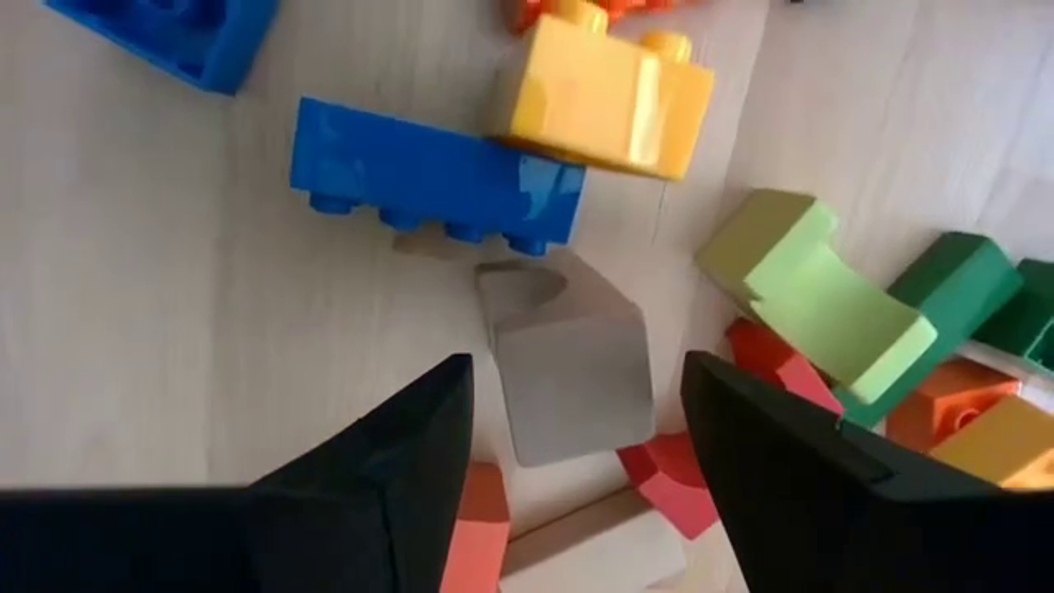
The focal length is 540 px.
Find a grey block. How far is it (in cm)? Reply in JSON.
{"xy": [567, 378], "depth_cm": 10.6}
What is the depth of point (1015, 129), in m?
0.172
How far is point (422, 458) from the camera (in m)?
0.071
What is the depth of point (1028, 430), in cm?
15.8
